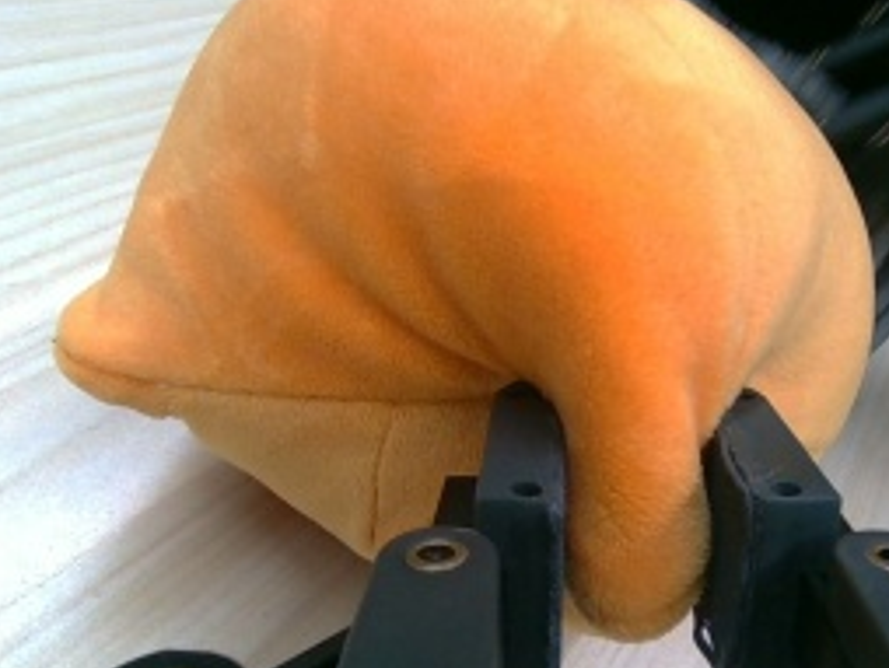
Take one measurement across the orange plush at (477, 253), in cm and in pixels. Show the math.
Real size ≈ 10.4 cm
Edges: (178, 96), (832, 440)
Apparent size = sqrt((832 - 178)^2 + (440 - 96)^2) = 739 px
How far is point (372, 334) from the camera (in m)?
0.092
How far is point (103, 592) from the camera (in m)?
0.135
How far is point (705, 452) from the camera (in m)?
0.088
